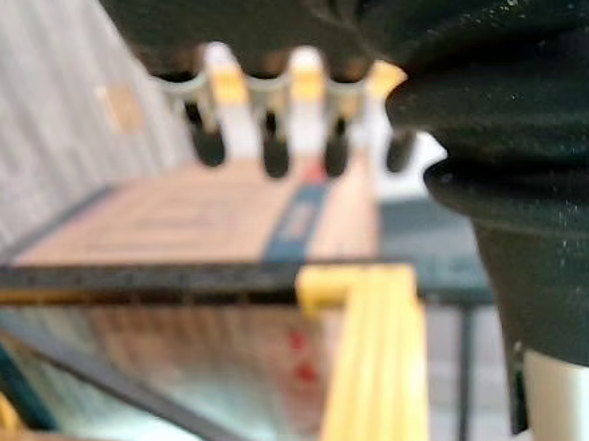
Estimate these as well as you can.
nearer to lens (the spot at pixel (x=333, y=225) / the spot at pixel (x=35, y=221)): the spot at pixel (x=333, y=225)
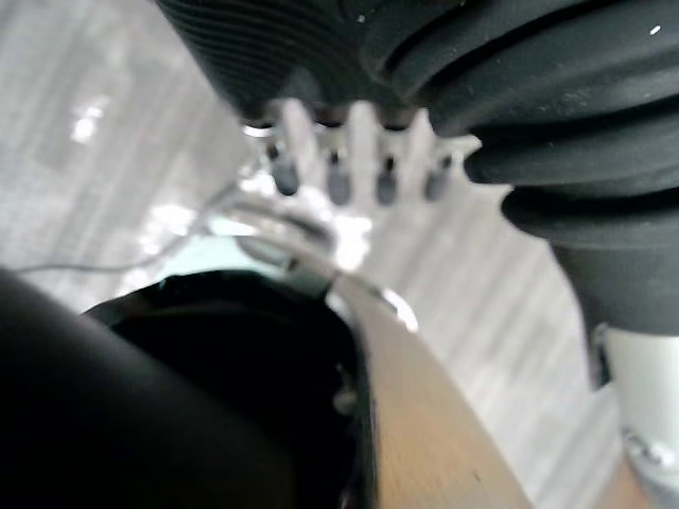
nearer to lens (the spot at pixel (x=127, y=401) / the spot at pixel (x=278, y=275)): the spot at pixel (x=127, y=401)
